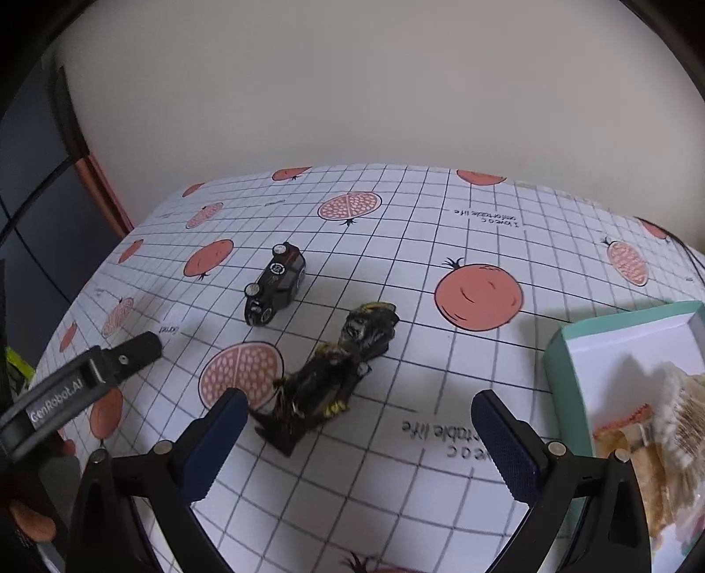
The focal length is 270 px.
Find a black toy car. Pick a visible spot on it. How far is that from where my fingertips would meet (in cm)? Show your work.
Where the fingertips would meet: pixel (359, 385), depth: about 12.9 cm
Black toy car: pixel (275, 289), depth: about 18.6 cm
Ahead = object depth - fingertip depth = 18.6 - 12.9 = 5.7 cm
Right of the fingertips: about -5.9 cm
Down from the fingertips: about -5.2 cm
Distance = sqrt(ahead^2 + right^2 + down^2) = sqrt(5.7^2 + (-5.9)^2 + (-5.2)^2) = 9.7 cm
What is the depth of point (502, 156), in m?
0.283
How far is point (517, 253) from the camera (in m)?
0.203
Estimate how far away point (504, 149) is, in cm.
27.5
